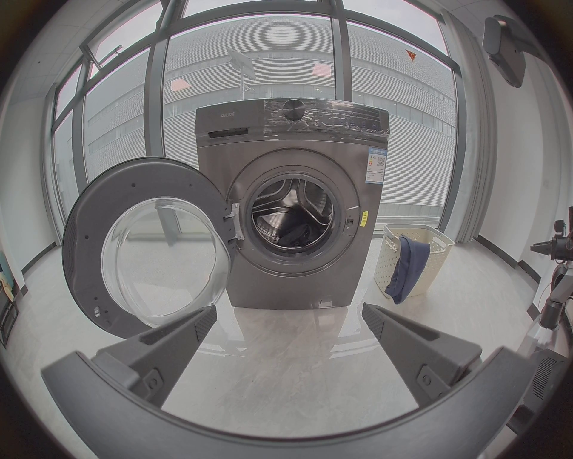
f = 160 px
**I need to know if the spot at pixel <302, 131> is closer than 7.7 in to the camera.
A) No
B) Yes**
A

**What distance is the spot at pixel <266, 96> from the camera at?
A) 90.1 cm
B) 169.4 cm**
A

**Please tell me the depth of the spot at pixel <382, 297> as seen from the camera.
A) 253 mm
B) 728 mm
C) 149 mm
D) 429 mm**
B

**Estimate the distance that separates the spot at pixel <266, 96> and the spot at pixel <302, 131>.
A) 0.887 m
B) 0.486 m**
A

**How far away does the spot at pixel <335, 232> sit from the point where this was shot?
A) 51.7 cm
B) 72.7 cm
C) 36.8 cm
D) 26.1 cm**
A

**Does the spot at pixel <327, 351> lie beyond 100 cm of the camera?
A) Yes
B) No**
B

